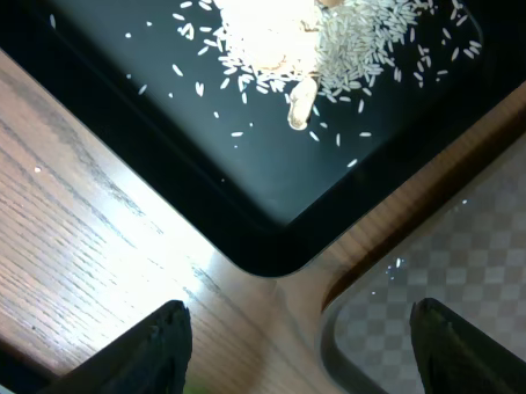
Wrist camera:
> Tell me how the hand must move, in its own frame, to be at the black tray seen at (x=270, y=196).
1.6 centimetres left; 3.1 centimetres down; 12.6 centimetres forward.
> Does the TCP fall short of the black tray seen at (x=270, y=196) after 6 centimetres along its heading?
Yes.
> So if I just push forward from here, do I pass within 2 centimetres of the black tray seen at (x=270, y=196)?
No.
